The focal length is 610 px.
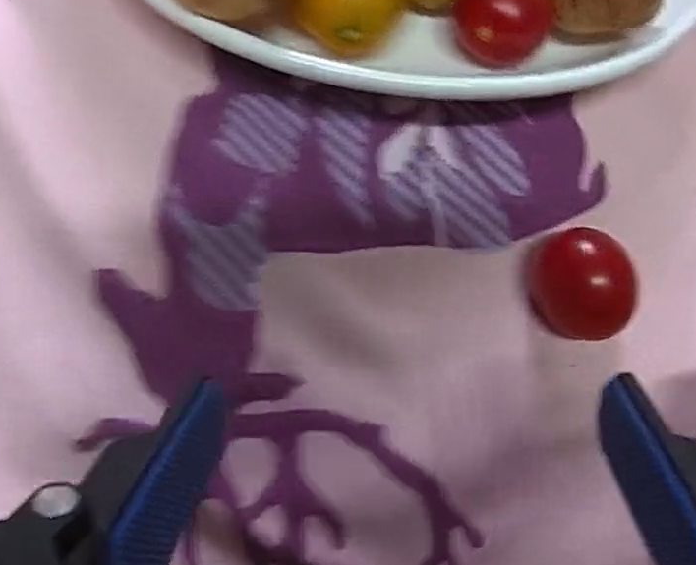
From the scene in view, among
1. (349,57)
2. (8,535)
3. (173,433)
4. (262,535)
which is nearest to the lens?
(8,535)

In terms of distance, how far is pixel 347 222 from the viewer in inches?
6.79

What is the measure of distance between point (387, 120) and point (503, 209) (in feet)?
0.149

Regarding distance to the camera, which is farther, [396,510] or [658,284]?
[658,284]

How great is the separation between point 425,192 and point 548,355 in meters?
0.060

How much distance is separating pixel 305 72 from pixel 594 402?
12.5 cm

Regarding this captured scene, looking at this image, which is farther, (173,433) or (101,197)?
(101,197)

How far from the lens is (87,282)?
0.537ft

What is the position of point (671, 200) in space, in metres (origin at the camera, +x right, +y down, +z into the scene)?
(0.110, -0.026, 0.185)

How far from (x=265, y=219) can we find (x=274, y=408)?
52 mm

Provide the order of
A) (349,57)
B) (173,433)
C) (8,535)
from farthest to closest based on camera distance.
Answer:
(349,57)
(173,433)
(8,535)

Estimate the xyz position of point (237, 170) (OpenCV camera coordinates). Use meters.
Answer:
(-0.032, -0.032, 0.170)

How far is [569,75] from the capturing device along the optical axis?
152 millimetres

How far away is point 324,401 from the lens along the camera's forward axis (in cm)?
16.1

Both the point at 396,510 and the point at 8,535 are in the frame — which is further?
the point at 396,510

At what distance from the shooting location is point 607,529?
157 mm

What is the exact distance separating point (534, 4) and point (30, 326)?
0.177 meters

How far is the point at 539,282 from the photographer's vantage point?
161 mm

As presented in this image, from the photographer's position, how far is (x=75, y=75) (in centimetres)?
17.7

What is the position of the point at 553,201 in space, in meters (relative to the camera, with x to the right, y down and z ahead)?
(0.064, -0.025, 0.181)

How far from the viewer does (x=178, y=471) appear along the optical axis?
97mm

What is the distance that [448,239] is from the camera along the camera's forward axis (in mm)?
175

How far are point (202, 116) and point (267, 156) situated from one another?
0.025m
